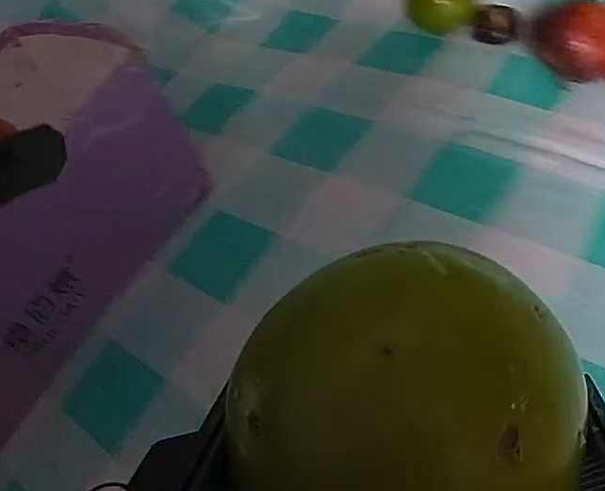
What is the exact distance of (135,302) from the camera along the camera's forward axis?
0.366 m

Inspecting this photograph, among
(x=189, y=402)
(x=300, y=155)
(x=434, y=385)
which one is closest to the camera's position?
(x=434, y=385)

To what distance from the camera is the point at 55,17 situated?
497 millimetres

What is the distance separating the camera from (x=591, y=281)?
27.8 centimetres

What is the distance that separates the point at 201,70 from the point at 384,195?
9.95 inches

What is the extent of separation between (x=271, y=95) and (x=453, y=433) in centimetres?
41.5

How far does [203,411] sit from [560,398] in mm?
253

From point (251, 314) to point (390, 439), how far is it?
263 mm

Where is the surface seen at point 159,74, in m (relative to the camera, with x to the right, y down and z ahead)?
(-0.141, -0.161, 0.533)

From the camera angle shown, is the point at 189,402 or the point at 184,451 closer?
the point at 184,451

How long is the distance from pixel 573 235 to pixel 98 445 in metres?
0.296

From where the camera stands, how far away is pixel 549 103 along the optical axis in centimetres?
36.8

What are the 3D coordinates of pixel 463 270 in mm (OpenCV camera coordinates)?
(25, 4, 88)

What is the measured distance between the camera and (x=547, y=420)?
0.075 metres

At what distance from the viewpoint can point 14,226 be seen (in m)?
0.289

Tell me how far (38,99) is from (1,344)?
11.52 inches

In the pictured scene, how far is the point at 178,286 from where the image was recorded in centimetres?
36.2

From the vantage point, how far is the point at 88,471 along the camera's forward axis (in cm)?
30.0

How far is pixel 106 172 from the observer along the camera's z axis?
12.92 inches

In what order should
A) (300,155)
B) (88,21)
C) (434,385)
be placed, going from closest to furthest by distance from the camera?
1. (434,385)
2. (300,155)
3. (88,21)

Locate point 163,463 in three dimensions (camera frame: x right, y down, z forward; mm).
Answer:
(-24, 35, 89)

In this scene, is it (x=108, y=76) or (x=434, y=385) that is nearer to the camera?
(x=434, y=385)

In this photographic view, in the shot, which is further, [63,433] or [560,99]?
[560,99]
